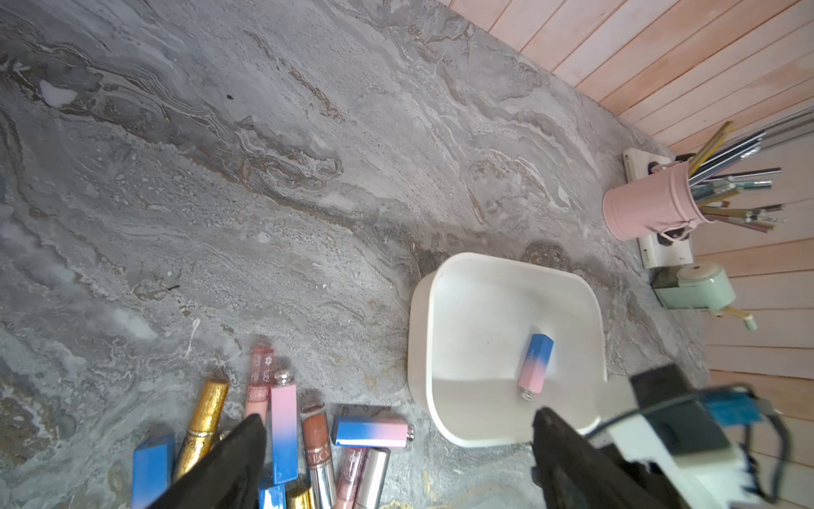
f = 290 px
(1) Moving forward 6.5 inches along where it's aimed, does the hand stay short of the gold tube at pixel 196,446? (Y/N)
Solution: N
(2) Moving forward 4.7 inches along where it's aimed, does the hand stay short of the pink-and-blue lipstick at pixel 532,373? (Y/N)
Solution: Y
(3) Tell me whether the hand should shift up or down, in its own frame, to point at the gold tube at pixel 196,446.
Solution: Down
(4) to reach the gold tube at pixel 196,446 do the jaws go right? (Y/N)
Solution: N
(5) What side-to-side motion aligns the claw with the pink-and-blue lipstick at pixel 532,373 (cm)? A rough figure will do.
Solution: Right 16 centimetres
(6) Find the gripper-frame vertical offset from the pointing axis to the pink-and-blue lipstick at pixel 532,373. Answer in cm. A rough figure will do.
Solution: Down 18 centimetres
